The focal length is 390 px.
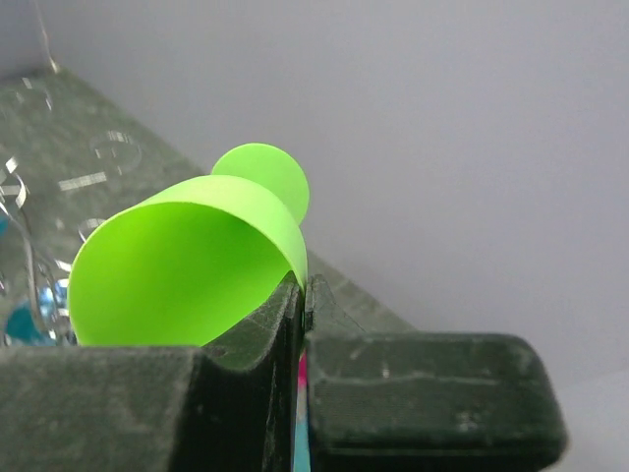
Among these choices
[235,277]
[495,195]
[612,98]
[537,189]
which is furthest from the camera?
[495,195]

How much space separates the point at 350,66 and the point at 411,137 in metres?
0.124

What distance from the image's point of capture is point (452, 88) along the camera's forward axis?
17.99 inches

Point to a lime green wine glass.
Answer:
[188, 264]

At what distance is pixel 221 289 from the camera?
0.186 meters

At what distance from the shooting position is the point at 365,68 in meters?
0.499

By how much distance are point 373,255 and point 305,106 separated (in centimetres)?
28.7

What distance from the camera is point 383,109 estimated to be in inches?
20.48

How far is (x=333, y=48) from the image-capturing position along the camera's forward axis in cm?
50.4

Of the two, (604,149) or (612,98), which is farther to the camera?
(604,149)

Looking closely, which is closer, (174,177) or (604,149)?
(604,149)

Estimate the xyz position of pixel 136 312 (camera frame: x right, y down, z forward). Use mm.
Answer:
(-74, 32, 153)

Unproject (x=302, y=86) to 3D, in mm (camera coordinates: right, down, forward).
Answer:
(-29, -215, 565)

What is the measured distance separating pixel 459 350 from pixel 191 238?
161mm

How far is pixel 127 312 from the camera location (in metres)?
0.150

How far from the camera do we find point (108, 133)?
30.89 inches

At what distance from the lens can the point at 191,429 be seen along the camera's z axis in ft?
0.100

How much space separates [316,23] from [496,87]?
238mm
